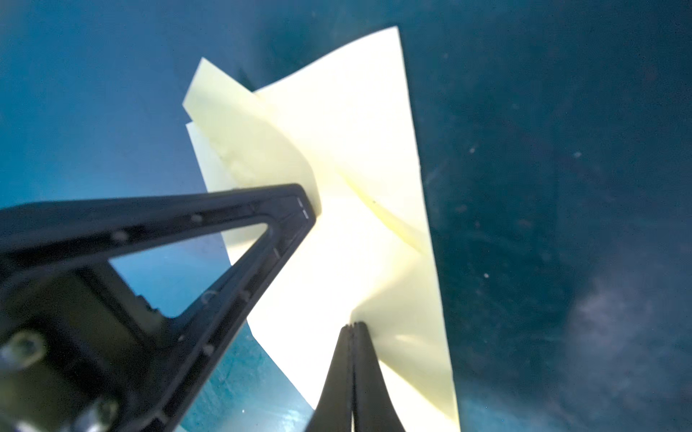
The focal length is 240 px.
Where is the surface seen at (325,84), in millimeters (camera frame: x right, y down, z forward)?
(-7, -33, 73)

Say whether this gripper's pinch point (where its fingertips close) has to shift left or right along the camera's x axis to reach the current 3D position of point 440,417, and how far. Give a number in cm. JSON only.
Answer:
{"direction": "right", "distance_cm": 3.5}

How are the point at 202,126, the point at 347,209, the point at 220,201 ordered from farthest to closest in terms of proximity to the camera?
the point at 202,126, the point at 347,209, the point at 220,201

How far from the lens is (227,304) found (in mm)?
67

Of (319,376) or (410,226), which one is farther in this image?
(319,376)

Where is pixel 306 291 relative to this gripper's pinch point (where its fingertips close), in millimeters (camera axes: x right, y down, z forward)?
(-16, -15, 7)

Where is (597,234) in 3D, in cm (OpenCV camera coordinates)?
(5.8, 0.7, 5.6)

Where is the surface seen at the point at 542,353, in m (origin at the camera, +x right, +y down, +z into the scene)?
(0.055, 0.040, 0.068)

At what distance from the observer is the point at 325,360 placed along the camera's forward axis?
10.8 cm

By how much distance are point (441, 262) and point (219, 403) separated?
7.79 inches

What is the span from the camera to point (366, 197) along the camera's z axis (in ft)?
0.26

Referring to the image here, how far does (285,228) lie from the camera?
0.07 m

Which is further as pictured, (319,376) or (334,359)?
(319,376)

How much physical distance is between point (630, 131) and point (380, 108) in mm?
54

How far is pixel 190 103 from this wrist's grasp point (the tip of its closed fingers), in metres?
0.11

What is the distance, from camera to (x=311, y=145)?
0.08 m

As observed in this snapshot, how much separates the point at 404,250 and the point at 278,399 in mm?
123

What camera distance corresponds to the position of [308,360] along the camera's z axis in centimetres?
11.3

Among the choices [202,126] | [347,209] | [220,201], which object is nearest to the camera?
[220,201]

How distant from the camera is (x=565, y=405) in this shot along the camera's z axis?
0.229 feet

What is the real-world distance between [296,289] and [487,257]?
7.4 cm

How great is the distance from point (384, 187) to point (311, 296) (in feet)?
0.18

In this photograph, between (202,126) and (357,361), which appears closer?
(357,361)

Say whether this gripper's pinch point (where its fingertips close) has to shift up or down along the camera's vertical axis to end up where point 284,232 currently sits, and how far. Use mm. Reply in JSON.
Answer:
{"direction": "up", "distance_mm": 41}

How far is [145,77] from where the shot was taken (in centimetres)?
11.1

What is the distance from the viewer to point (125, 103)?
123 millimetres

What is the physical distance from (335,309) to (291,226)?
41 mm
